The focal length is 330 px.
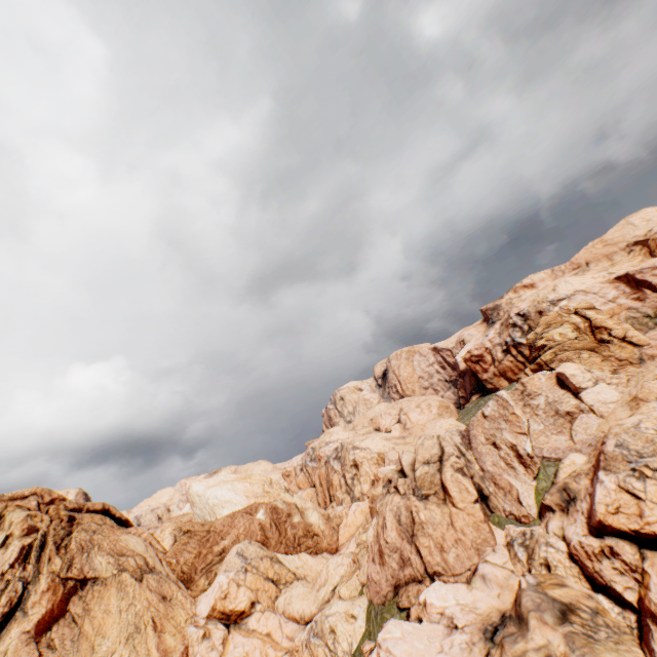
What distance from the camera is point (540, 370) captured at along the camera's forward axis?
1128 inches

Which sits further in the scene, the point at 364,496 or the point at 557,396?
the point at 364,496

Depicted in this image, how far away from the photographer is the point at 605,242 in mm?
76750

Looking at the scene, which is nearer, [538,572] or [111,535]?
[538,572]

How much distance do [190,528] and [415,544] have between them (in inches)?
1494

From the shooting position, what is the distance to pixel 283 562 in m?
43.9

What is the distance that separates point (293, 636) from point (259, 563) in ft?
28.9

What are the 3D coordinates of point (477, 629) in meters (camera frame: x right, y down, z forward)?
(7.82, 15.78, 17.20)

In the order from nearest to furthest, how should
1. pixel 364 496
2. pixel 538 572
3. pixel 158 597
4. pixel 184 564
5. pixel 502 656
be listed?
pixel 502 656 → pixel 538 572 → pixel 158 597 → pixel 184 564 → pixel 364 496

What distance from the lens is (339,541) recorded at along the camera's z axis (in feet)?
179

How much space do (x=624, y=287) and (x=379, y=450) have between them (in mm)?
55151

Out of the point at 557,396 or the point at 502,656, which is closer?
the point at 502,656

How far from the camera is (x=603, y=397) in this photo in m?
22.6

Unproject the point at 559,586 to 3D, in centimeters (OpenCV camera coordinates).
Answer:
(1156, 1289, 1641)

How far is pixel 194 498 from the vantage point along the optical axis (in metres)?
60.7

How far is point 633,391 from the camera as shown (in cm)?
2103

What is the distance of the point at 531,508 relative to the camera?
21.9 meters

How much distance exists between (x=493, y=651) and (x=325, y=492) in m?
64.8

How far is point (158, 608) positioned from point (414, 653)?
29.3 m

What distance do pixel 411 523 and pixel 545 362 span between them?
17.5m

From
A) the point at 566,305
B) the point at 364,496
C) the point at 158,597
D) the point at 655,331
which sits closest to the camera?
the point at 655,331

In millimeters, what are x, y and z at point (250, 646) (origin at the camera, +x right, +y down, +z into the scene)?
(-7462, 30587, 31625)

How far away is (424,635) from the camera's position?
60.0 ft
